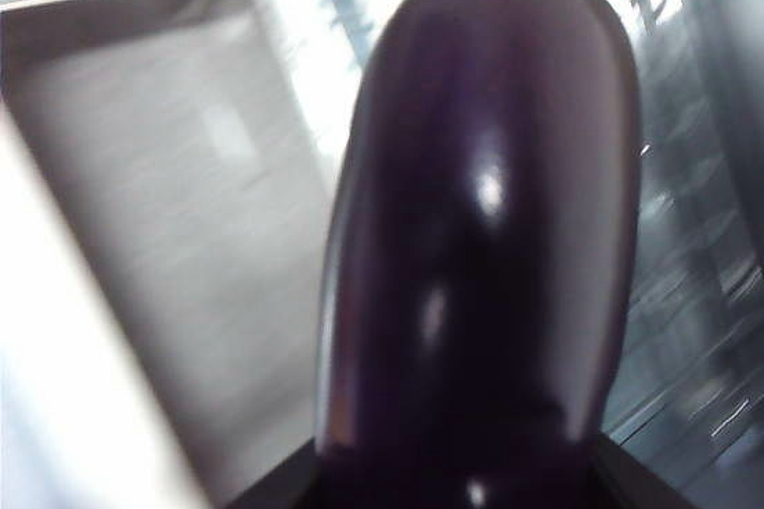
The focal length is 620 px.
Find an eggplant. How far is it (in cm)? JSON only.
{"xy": [485, 227], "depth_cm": 7.6}
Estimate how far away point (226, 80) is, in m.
0.24
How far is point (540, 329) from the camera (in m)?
0.08
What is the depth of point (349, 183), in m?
0.09
